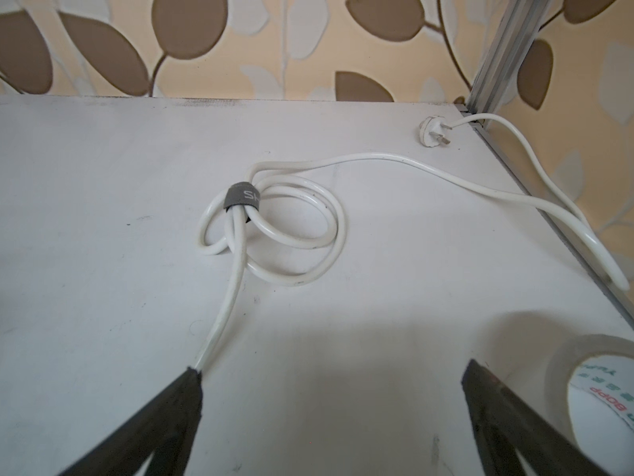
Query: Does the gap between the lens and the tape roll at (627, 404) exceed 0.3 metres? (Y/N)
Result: N.
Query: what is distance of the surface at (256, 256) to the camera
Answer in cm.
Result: 21.3 centimetres.
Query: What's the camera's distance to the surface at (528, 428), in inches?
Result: 2.6 inches.
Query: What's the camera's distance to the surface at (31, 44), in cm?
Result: 34.1 centimetres.
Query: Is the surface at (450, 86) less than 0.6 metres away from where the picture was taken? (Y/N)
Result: Y.
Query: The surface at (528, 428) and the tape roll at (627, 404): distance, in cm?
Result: 14.3 centimetres.
